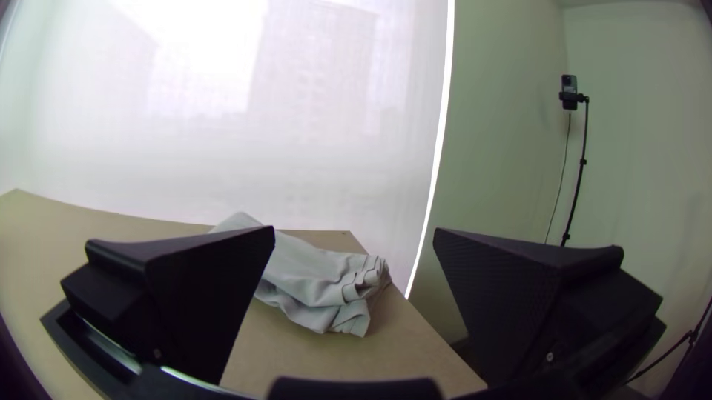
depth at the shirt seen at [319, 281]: 31.8 cm
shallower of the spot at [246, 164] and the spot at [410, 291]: the spot at [246, 164]
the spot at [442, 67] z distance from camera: 69.8 cm
